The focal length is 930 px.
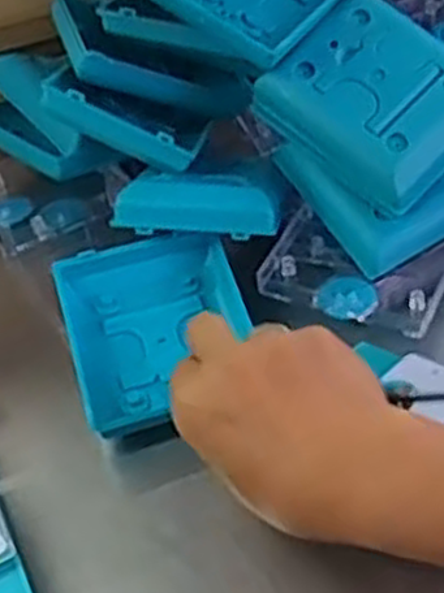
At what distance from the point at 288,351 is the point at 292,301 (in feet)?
0.398

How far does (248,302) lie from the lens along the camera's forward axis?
1.693 ft

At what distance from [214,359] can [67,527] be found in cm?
13.0

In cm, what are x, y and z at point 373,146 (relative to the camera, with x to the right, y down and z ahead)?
(8.1, -8.0, 48.6)

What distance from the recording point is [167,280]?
1.801 ft

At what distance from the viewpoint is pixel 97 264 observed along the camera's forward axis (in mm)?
547

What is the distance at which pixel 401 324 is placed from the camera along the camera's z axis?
48.8cm

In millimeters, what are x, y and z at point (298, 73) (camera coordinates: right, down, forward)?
(42, -123, 504)

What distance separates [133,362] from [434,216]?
18.5cm

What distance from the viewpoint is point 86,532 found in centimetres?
46.8

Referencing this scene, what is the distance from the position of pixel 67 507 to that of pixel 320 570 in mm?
135

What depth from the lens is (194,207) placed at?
525 millimetres

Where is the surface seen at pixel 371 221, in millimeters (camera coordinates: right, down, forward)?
(84, -42, 511)

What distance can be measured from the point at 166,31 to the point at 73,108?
0.227 feet

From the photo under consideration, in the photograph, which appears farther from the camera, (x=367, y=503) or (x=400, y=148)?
(x=400, y=148)

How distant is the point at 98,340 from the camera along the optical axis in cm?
52.6

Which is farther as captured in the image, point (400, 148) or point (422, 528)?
point (400, 148)

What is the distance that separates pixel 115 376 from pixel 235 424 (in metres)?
0.146

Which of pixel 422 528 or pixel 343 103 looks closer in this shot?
pixel 422 528

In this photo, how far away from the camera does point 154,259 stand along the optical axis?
1.820 feet

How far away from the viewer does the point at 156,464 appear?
486mm
